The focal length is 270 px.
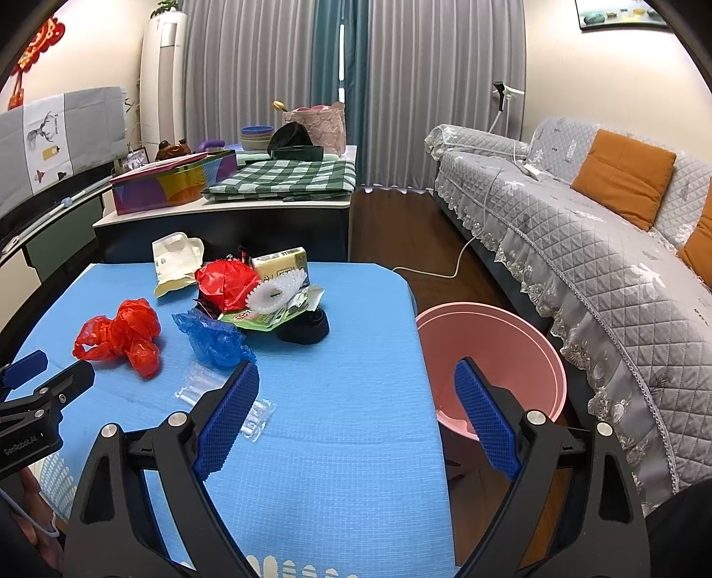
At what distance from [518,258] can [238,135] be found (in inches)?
87.04

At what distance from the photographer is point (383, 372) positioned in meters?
0.270

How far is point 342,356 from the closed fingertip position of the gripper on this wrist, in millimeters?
162

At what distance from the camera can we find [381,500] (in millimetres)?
163

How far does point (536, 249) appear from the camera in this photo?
63.2 cm

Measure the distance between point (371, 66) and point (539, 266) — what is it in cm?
192.9

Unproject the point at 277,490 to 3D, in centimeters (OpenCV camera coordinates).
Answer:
(-6.0, 15.5, 16.6)

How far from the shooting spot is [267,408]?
0.751ft

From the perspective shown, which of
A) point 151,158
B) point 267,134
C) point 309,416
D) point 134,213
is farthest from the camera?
point 151,158

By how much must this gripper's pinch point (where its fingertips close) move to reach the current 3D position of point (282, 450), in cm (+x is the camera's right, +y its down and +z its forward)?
(-6.2, 9.6, 6.7)

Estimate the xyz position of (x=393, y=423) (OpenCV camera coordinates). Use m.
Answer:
(0.034, 0.117, 0.223)

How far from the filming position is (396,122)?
1839mm

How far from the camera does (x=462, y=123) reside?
1.808 meters

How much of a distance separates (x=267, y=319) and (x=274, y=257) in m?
0.095

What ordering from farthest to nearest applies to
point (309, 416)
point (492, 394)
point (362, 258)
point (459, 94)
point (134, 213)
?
point (459, 94)
point (362, 258)
point (134, 213)
point (309, 416)
point (492, 394)

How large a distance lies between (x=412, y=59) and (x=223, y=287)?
2258 mm

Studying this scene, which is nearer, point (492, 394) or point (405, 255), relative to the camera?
point (492, 394)

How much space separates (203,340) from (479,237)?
104.4 centimetres

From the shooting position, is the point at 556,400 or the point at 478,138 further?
the point at 478,138

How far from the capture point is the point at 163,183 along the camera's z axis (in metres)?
0.391

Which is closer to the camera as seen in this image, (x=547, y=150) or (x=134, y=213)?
(x=134, y=213)

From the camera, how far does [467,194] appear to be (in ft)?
3.663

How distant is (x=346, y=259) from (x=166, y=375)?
0.324 meters

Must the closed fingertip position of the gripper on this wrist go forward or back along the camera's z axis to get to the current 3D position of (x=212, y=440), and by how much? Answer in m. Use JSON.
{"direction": "back", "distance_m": 0.063}

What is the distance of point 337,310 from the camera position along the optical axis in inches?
13.80

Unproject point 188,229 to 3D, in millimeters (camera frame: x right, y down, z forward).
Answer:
(-294, -111, 409)

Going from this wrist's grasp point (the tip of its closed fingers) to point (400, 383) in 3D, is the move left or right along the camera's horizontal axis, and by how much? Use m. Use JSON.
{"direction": "right", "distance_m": 0.044}
